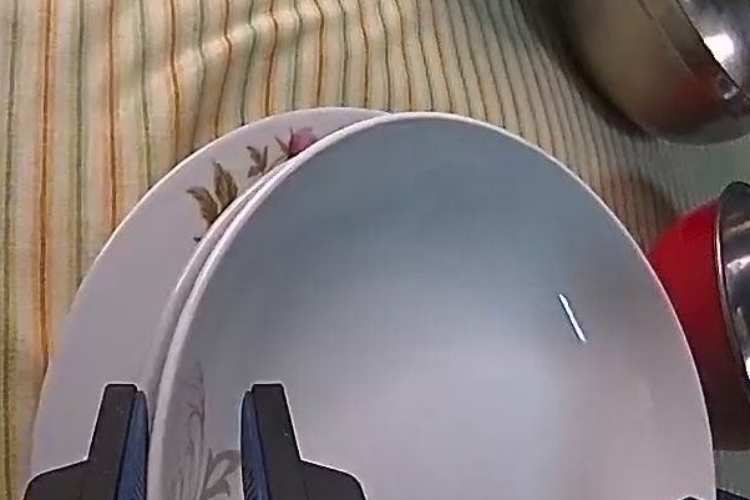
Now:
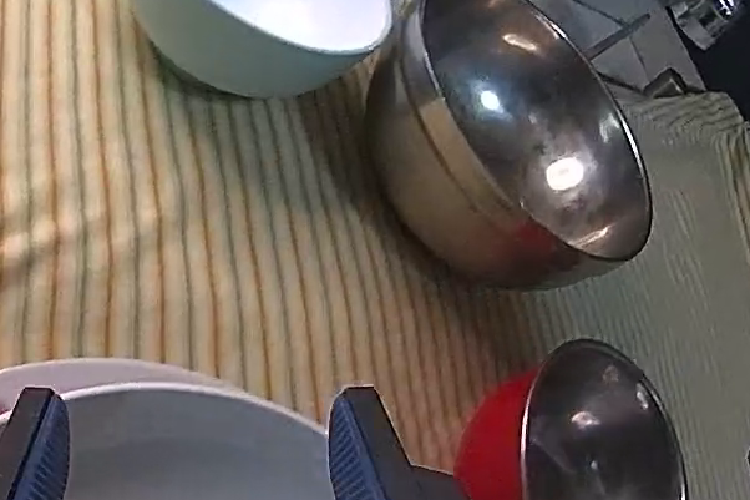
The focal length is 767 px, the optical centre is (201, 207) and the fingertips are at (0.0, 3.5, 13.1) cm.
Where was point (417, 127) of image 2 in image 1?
out of view
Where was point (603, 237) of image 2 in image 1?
out of view
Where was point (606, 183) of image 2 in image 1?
[749, 63]
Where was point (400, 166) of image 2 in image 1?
[592, 11]
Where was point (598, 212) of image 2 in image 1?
[746, 83]
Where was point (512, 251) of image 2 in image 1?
[689, 92]
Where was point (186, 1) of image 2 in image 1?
out of view
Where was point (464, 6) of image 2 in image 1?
out of view
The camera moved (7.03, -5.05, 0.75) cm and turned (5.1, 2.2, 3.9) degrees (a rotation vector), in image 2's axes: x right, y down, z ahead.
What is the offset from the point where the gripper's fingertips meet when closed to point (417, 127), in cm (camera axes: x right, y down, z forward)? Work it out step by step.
Match in image 1: out of view, so can't triangulate
Depth ≈ 26.4 cm
Right of the camera ≈ 7.7 cm
Down from the camera ≈ -2.8 cm
From the fingertips = (right, down, depth) - fingertips = (7.7, -2.8, 26.4) - (0.0, 3.5, 13.1) = (7.7, -6.3, 13.3) cm
Would the fingertips close on that exact spot? no
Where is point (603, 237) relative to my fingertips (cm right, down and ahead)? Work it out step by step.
Match in image 1: out of view, so can't triangulate
Depth ≈ 29.8 cm
Right of the camera ≈ 17.4 cm
Down from the camera ≈ 1.3 cm
From the fingertips = (right, down, depth) - fingertips = (17.4, 1.3, 29.8) - (0.0, 3.5, 13.1) = (17.4, -2.2, 16.7) cm
Would the fingertips close on that exact spot? no
